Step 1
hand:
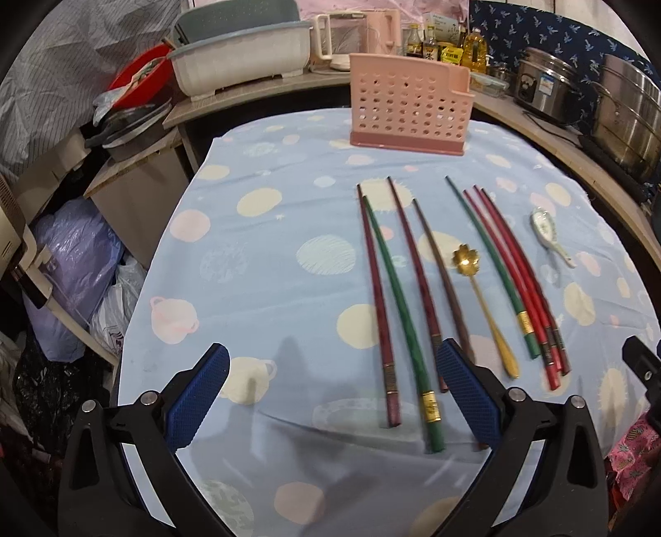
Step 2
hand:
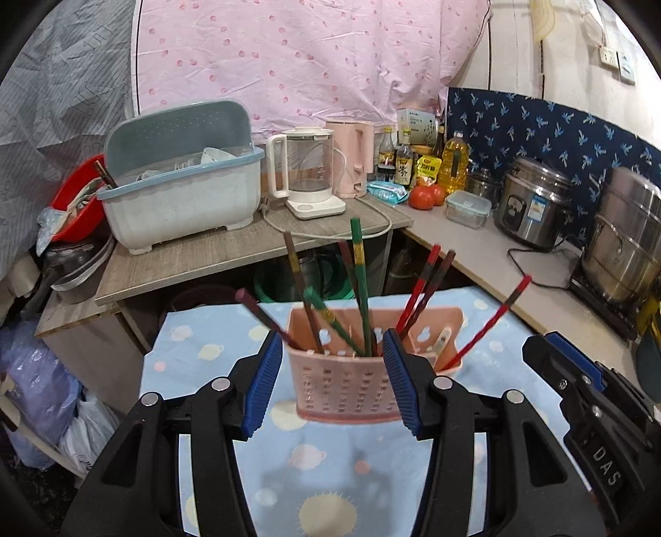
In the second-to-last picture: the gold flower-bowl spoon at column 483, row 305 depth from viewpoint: 17.4 cm
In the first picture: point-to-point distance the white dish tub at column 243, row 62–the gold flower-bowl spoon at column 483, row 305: 74.2 cm
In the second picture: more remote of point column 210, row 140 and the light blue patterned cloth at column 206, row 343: point column 210, row 140
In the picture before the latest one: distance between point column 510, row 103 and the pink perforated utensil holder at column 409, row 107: 72.7 cm
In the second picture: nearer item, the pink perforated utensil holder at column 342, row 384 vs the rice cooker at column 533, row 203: the pink perforated utensil holder
